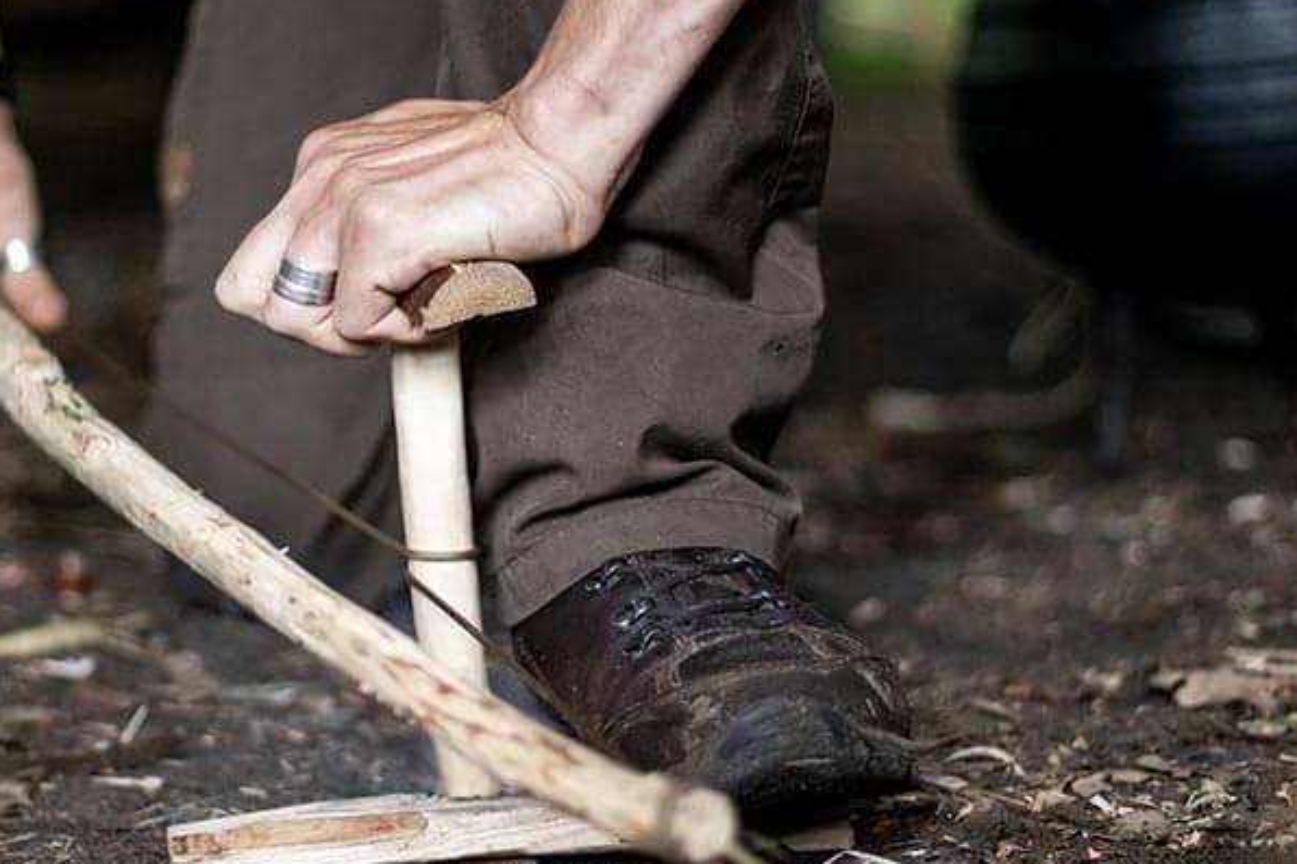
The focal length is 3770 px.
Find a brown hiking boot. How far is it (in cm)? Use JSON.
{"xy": [721, 680], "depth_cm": 205.6}
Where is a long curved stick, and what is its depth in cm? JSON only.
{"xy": [305, 597], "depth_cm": 197.2}
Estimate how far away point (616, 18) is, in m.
2.086
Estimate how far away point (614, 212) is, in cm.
216.7
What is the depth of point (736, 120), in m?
2.167
